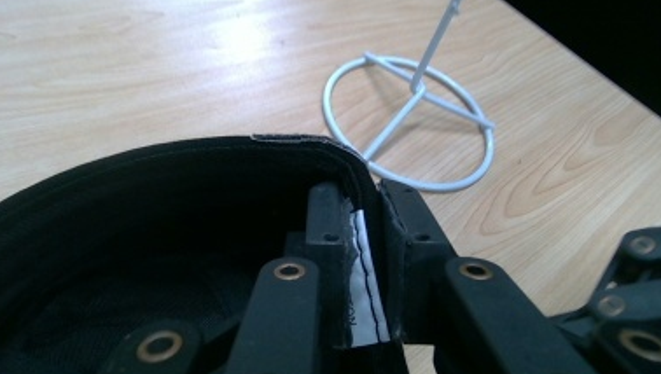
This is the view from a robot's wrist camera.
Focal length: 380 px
Depth reading at the point at (569, 219)? Tell me briefly.
27.5 centimeters from the camera.
Locate a white label and estimate the distance from the camera (centimetres).
(362, 283), 8.9 centimeters
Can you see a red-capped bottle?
no
